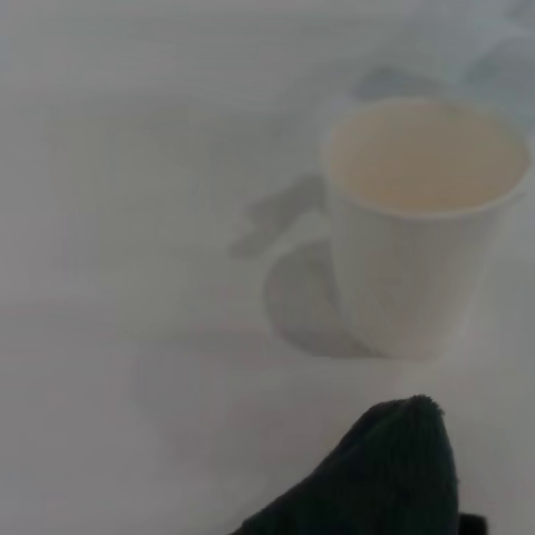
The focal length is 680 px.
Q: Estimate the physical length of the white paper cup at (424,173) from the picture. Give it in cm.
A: 9.6
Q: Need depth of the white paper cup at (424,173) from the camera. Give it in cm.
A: 26.6
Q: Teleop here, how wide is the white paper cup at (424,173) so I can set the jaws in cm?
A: 6.2
